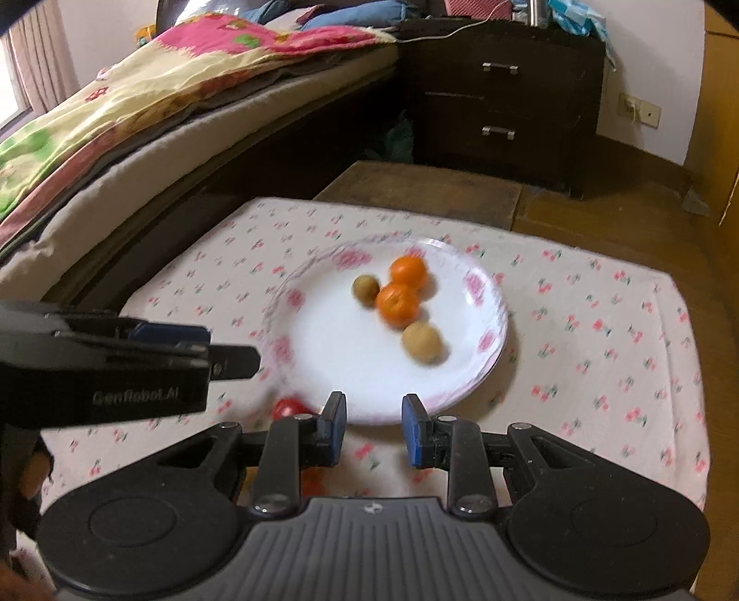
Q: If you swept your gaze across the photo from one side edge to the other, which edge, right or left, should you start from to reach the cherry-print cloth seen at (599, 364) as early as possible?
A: right
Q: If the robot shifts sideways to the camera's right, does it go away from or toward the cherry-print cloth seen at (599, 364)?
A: toward
